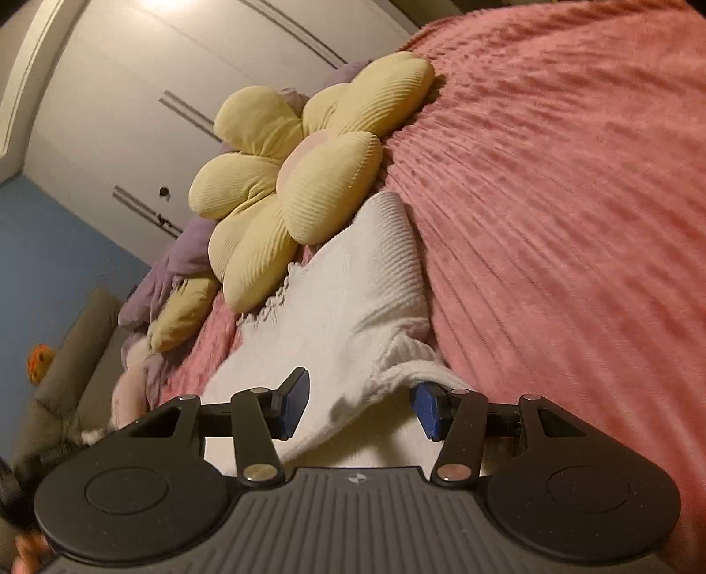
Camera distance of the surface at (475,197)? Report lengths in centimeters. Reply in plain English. Roughly 19.2 cm from the viewpoint.
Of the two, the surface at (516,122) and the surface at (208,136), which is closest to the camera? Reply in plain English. The surface at (516,122), I think.
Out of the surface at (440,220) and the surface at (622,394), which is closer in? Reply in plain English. It looks like the surface at (622,394) is nearer.
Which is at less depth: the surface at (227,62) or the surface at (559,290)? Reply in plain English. the surface at (559,290)
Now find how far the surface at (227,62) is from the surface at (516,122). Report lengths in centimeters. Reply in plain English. That's roughly 197.4 cm.
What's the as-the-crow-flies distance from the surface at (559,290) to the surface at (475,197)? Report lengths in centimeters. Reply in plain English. I get 9.5 cm.
